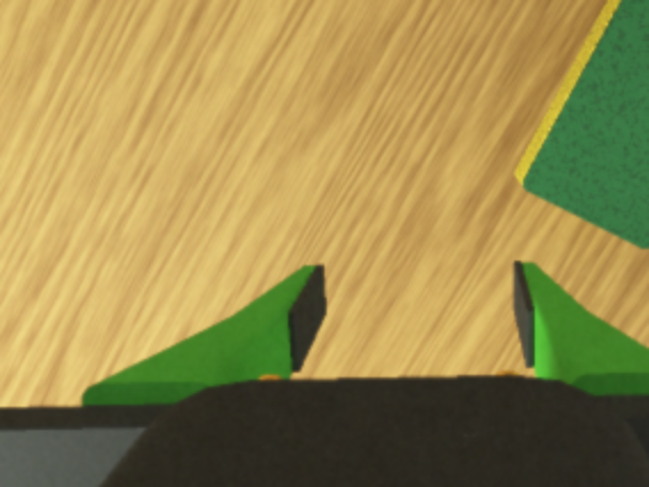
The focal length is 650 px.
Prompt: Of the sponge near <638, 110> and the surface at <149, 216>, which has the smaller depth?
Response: the sponge near <638, 110>

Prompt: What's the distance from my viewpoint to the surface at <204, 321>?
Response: about 13.2 in

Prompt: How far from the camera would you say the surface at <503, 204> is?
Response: about 11.6 in

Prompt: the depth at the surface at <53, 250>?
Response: about 13.1 in

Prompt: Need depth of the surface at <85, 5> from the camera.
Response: about 11.6 in

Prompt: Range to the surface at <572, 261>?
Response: about 11.8 in

